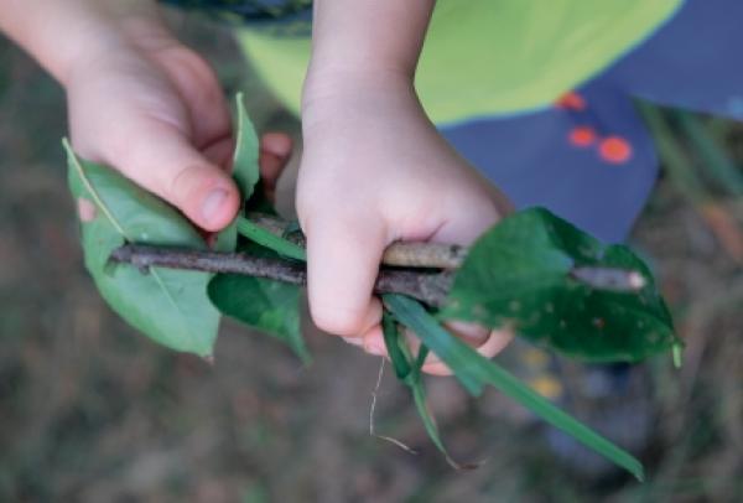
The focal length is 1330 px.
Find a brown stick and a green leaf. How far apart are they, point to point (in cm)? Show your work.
Brown stick: at (278, 269), depth: about 50.4 cm
Green leaf: at (498, 378), depth: about 43.7 cm
Gap in the image plane: about 8.5 cm
Depth gap = 50.4 - 43.7 = 6.7 cm
Total distance = sqrt(gap in the image plane^2 + depth gap^2) = sqrt(8.5^2 + 6.7^2) = 10.8 cm
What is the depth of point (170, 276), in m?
0.54
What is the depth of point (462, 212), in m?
0.49
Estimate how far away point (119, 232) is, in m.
0.55
